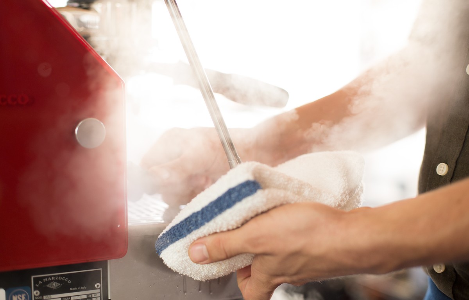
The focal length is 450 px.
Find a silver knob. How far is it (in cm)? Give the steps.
Position in the image: (90, 133)
Opposite edges: (76, 140), (103, 126)
Size in pixels = √((103 − 76)² + (140 − 126)²) = 30 px
True size ≈ 3.0 cm
Distance from the camera = focal length × true size ÷ size in pixels = 450 × 3.0 ÷ 30 = 45.0 cm
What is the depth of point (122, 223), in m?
0.468
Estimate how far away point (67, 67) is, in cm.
44.5
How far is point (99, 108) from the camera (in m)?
0.458
